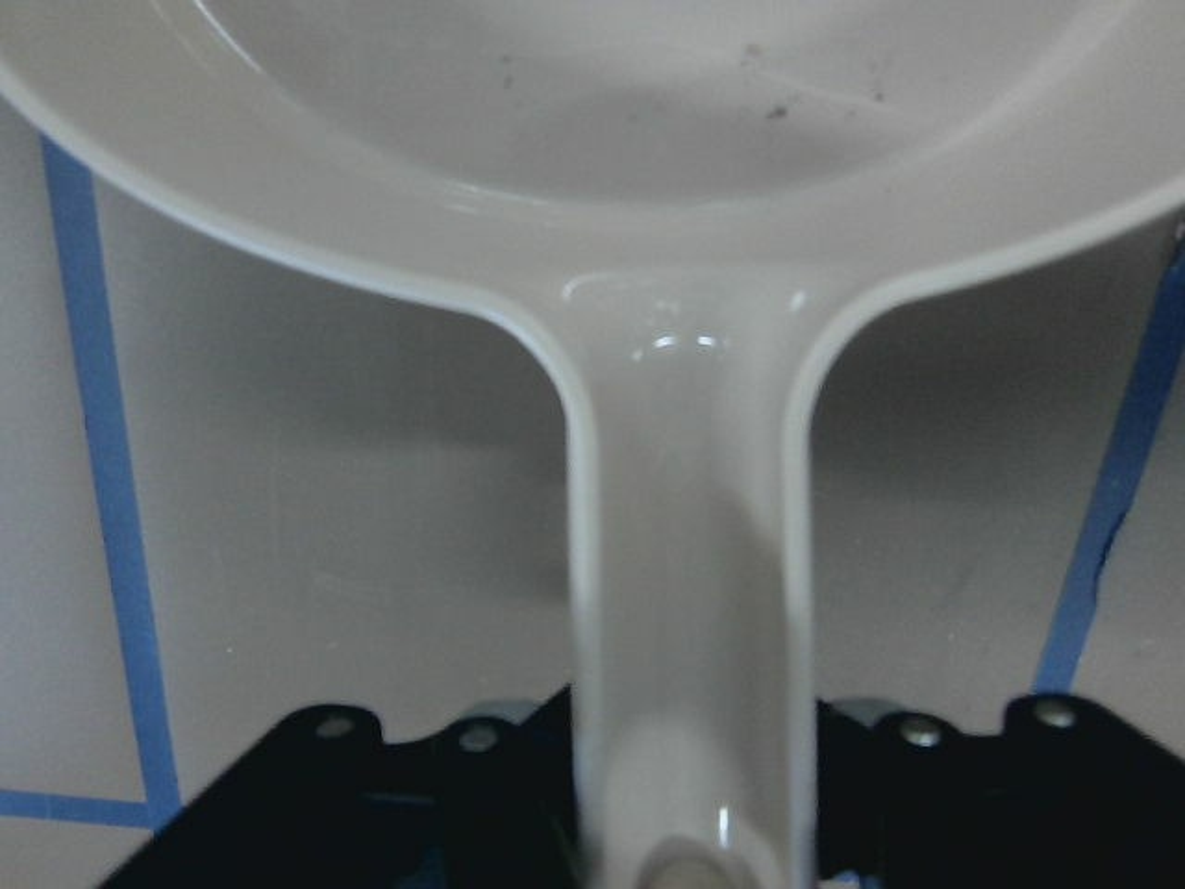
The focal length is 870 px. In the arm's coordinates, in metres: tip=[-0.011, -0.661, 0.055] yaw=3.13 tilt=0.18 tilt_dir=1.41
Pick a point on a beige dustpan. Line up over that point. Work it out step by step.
Beige dustpan: at (687, 558)
Going straight down, the gripper lands at: (669, 652)
Error right in the image ~ 0.004 m
Error up in the image ~ 0.019 m
Image right, in the arm's axes = (cos(yaw), sin(yaw)) = (cos(3.13), sin(3.13)) = (-1.000, 0.012)
Image up, in the arm's axes = (-sin(yaw), cos(yaw)) = (-0.012, -1.000)
Move = error right * image right + error up * image up = 0.004 * (-1.000, 0.012) + 0.019 * (-0.012, -1.000) = (-0.004, -0.019) m
New position = tip + move = (-0.011, -0.661) + (-0.004, -0.019) = (-0.015, -0.680) m
Length of the move = sqrt((-0.004)**2 + (-0.019)**2) = 0.019 m
Lined up already (within 0.02 m)? 0.019 < 0.02, so yes
